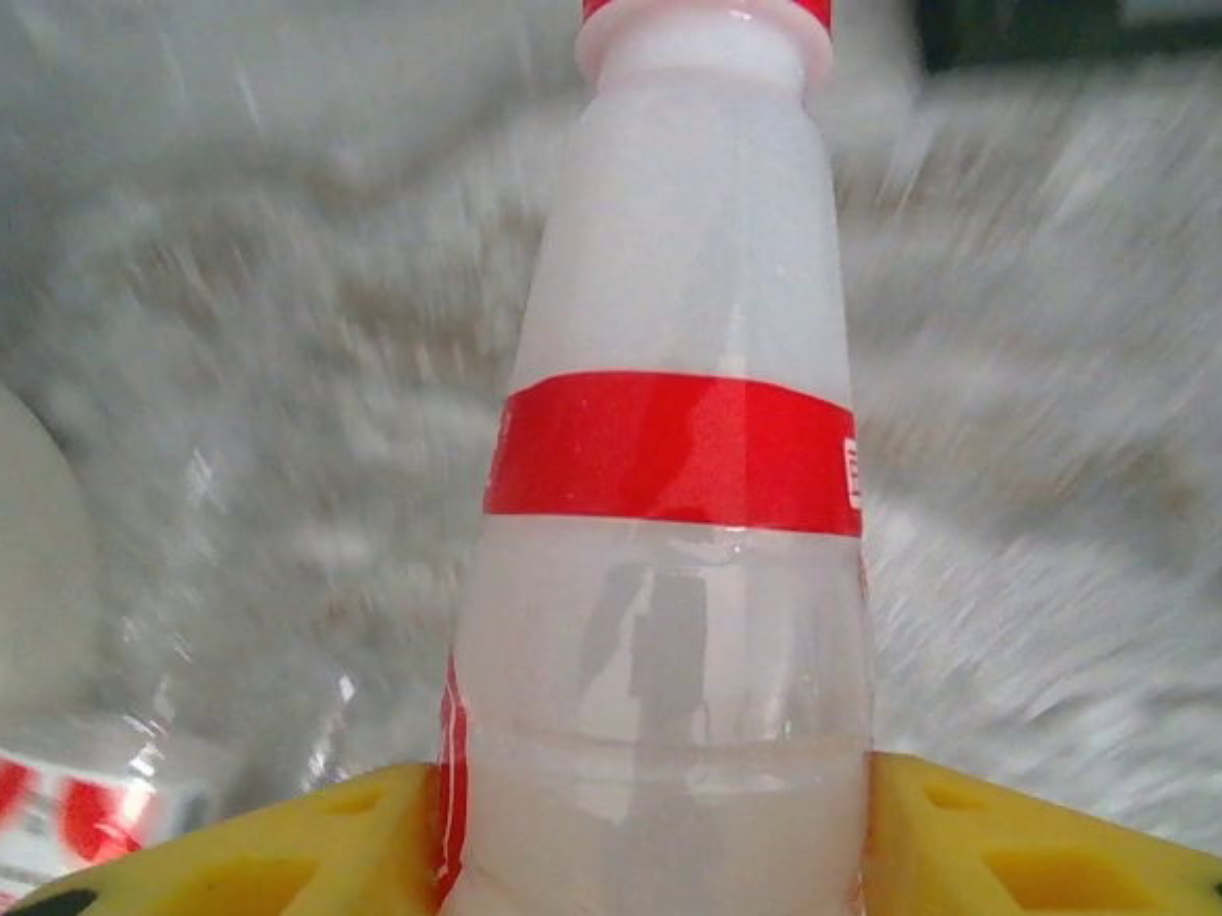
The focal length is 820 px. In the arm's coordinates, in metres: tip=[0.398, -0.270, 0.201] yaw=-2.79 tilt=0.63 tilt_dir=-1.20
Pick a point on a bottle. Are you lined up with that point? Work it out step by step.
Bottle: at (667, 625)
Spot straight below the gripper: (646, 808)
Gap right in the picture ≈ 0.002 m
Gap up in the picture ≈ 0.020 m
Picture right, in the arm's axes = (cos(yaw), sin(yaw)) = (cos(-2.79), sin(-2.79)) = (-0.939, -0.344)
Picture up, in the arm's axes = (-sin(yaw), cos(yaw)) = (0.344, -0.939)
Move = gap right × picture right + gap up × picture up = 0.002 × (-0.939, -0.344) + 0.020 × (0.344, -0.939) = (0.005, -0.019) m
New position = tip + move = (0.398, -0.270) + (0.005, -0.019) = (0.403, -0.289) m
Distance to move = √(0.005² + (-0.019)²) = 0.01965 m
Lined up (within 0.02 m)? 0.01965 < 0.02, so yes
